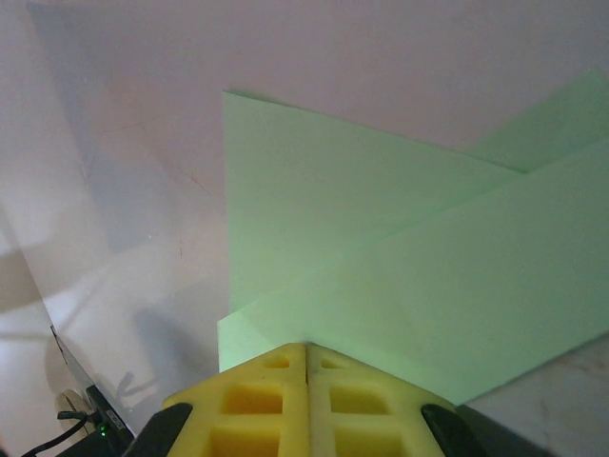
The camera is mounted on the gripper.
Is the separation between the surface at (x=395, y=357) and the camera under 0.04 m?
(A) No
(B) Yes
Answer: A
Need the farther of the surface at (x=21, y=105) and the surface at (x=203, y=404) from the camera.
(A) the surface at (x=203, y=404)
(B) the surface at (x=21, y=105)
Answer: B
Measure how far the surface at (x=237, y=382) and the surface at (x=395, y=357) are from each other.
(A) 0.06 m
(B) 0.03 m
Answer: B
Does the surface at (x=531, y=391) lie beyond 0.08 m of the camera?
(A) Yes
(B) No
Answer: B
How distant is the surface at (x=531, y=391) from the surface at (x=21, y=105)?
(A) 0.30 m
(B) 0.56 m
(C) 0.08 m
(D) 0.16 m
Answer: A
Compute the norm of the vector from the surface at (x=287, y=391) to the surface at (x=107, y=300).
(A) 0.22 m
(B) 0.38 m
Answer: A
